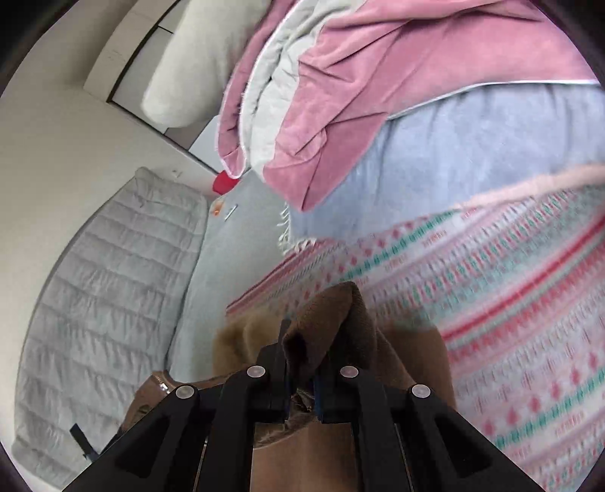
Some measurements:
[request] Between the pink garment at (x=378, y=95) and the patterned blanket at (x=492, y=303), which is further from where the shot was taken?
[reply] The patterned blanket.
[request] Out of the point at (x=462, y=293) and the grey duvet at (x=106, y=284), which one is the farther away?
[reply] The grey duvet at (x=106, y=284).
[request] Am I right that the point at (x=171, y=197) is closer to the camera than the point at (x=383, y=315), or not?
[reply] Nope.
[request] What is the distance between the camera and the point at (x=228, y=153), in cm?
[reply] About 38.3cm.
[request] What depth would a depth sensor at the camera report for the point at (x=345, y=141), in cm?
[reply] About 25.0cm.
